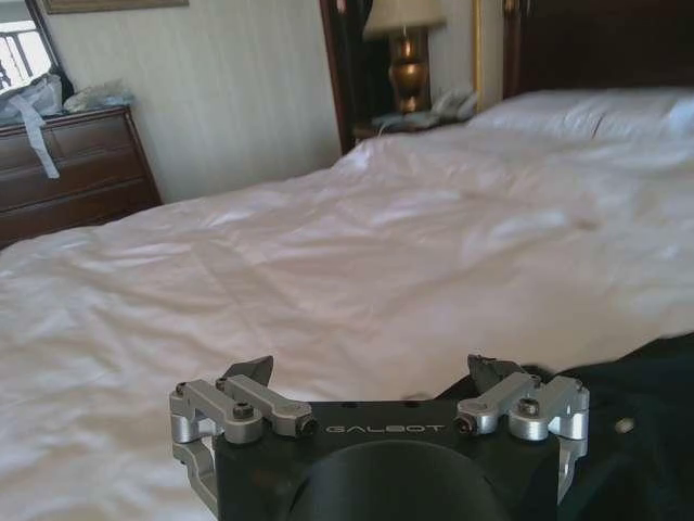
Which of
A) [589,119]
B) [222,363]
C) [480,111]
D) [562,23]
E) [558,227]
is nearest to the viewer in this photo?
[222,363]

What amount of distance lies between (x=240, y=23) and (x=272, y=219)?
2.589 meters

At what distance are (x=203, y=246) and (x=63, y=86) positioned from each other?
2218 millimetres

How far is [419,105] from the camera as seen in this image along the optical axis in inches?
94.83

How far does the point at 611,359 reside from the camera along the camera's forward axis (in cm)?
48.1

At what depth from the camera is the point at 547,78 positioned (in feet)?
6.167

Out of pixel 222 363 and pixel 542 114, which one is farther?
pixel 542 114

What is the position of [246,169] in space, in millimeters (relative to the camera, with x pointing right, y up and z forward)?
(-803, 754, 3369)

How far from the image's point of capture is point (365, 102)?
345.6 centimetres

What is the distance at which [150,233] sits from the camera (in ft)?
3.619

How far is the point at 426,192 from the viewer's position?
108.2cm

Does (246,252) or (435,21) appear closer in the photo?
(246,252)

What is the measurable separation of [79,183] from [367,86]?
7.106ft

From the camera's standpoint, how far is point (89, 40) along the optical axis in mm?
2610

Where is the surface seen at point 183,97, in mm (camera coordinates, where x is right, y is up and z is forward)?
(-1155, 1180, 2983)

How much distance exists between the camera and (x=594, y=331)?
523mm

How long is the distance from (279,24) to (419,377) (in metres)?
3.336
